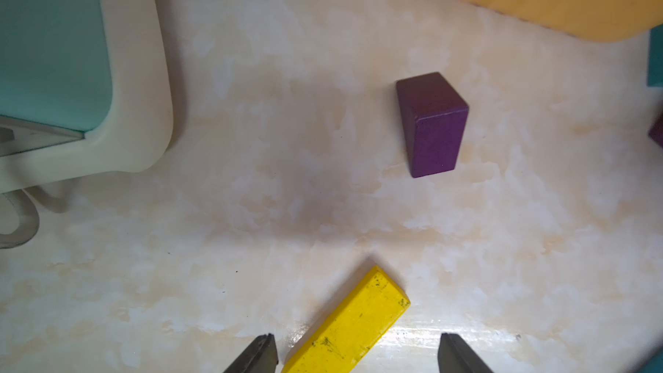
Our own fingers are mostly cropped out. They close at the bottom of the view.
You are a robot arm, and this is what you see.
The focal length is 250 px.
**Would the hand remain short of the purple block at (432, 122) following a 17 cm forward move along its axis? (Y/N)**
N

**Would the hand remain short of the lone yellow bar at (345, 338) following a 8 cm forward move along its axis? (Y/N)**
N

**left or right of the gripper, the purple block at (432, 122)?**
The purple block at (432, 122) lies to the gripper's right.

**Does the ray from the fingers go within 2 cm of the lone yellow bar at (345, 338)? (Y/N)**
N

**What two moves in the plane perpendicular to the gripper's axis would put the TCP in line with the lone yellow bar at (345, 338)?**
The alignment correction needed for the lone yellow bar at (345, 338) in gripper coordinates is 0.6 cm to the left and 4.4 cm down.

